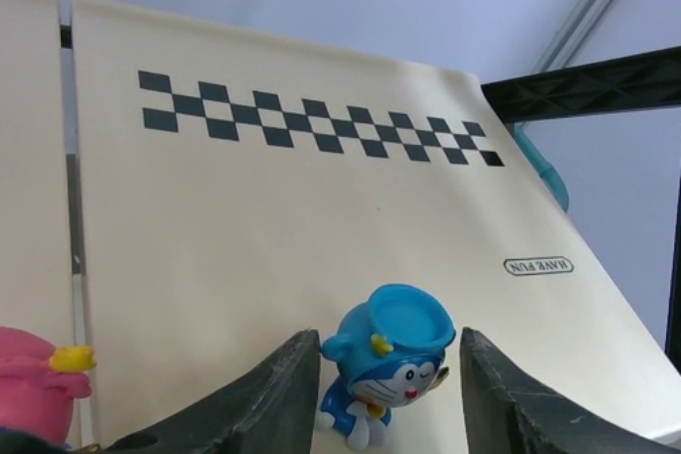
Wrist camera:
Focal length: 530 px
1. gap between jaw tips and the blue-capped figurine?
1.0 inches.
